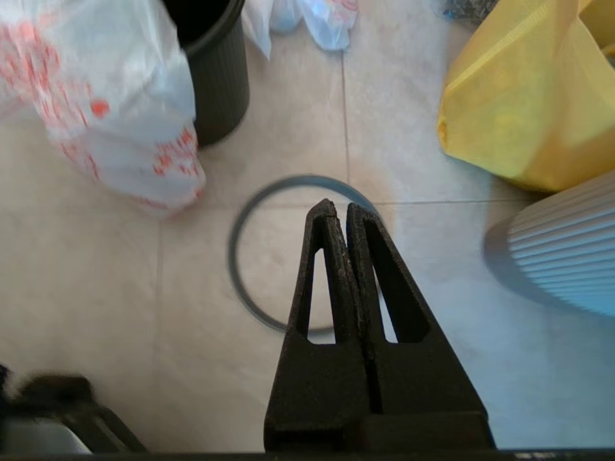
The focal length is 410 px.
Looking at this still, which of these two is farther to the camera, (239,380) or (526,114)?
(239,380)

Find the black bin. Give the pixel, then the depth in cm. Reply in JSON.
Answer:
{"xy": [217, 82], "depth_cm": 51.4}

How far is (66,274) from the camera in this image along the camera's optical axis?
646mm

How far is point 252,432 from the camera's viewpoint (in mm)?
608

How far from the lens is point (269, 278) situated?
64.9cm

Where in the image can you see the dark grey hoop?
(298, 179)

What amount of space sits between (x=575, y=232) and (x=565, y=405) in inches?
13.43

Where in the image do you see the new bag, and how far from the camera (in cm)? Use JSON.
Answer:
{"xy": [92, 95], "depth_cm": 37.5}

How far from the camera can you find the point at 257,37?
63.0 cm

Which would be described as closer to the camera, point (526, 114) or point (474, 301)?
point (526, 114)

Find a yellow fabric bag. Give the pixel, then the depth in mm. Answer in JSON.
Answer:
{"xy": [516, 109], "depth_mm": 538}

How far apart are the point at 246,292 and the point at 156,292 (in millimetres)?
140

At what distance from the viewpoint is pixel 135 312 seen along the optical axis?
25.11 inches

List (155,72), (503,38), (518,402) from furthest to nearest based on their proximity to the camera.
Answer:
1. (518,402)
2. (503,38)
3. (155,72)

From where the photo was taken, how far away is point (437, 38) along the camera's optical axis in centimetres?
72.8

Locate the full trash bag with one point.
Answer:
[311, 16]

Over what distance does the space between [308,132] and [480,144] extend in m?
0.271

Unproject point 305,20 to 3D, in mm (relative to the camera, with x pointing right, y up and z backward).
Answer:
(-4, 367, -719)

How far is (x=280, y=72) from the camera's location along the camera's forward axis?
71.1cm

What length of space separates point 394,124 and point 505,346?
0.400 meters

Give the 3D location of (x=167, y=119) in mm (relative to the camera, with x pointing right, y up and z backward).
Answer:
(-146, 116, -432)

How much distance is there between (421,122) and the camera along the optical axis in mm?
698
